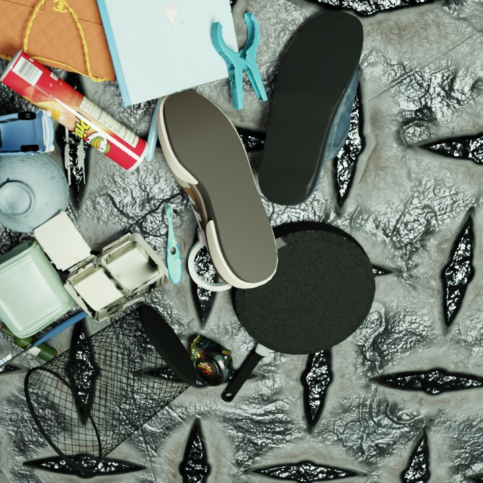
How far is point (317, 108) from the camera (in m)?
0.815
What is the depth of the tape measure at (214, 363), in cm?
100.4
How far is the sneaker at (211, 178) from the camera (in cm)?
88.8
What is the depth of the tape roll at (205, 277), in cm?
96.5
